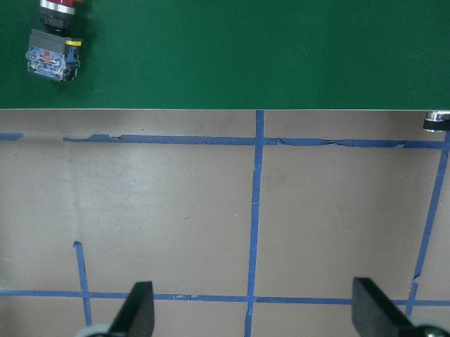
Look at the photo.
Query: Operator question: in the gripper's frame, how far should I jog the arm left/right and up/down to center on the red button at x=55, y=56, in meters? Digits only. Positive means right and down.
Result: (-0.171, -0.145)
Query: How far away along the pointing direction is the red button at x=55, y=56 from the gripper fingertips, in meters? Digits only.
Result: 0.158
